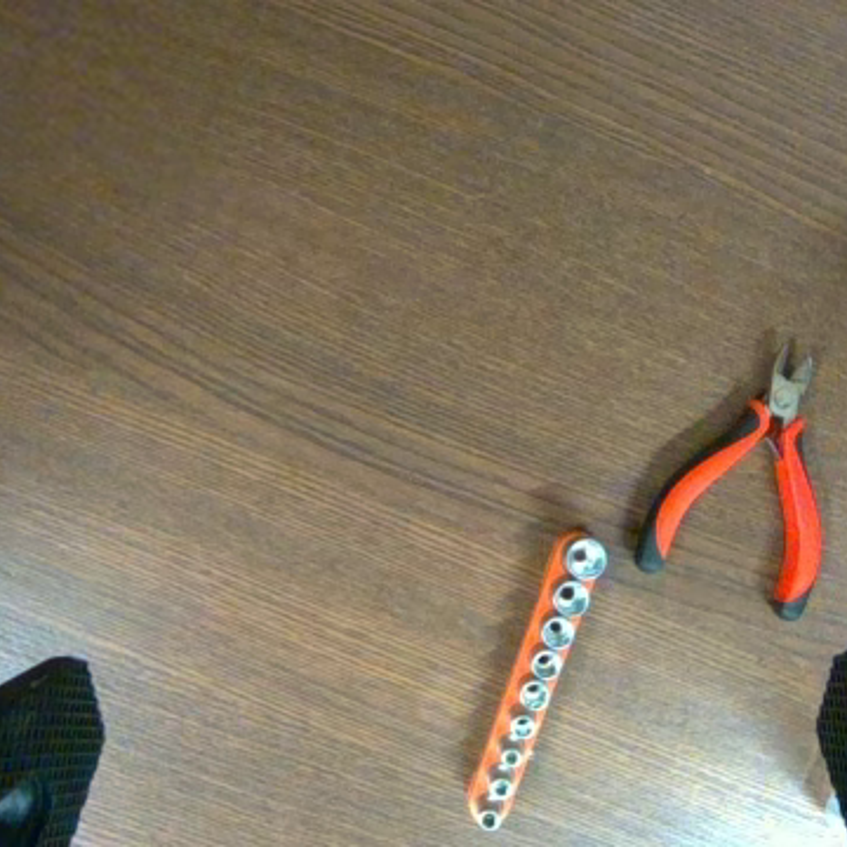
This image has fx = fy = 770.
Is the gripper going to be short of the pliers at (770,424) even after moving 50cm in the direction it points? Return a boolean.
false
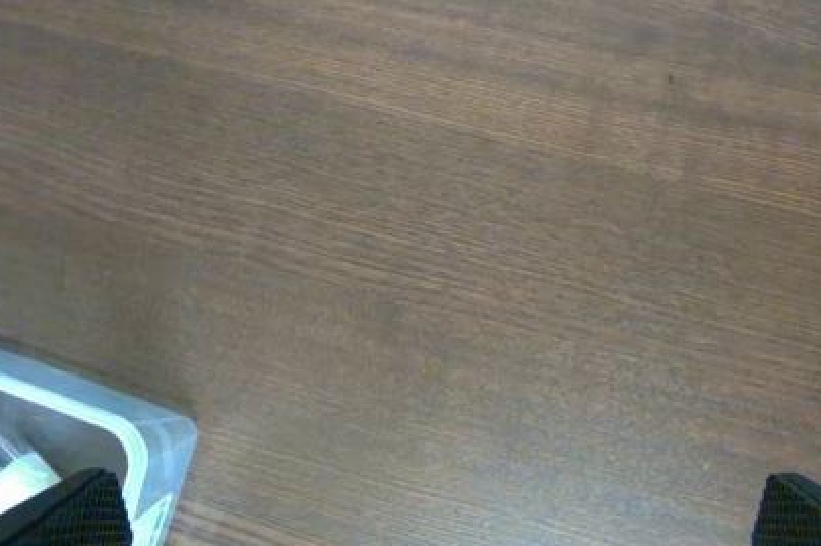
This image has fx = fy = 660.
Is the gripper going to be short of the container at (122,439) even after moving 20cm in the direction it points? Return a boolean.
false
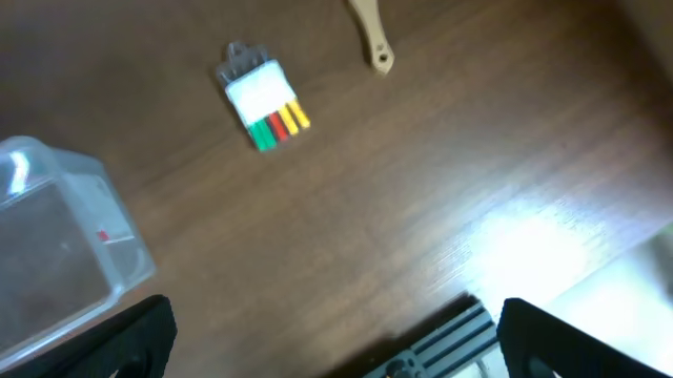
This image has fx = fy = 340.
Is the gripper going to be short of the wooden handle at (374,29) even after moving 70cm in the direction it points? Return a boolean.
false
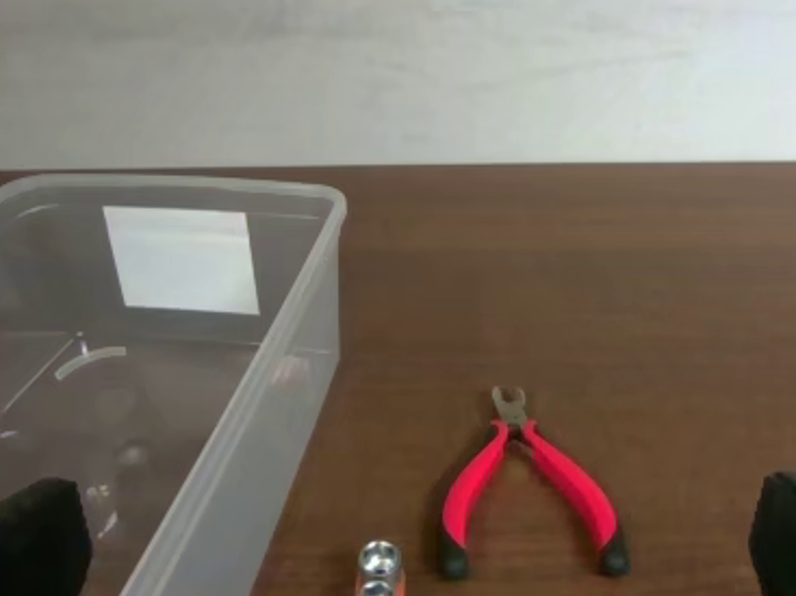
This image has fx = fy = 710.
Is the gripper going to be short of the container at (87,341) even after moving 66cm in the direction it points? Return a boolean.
false
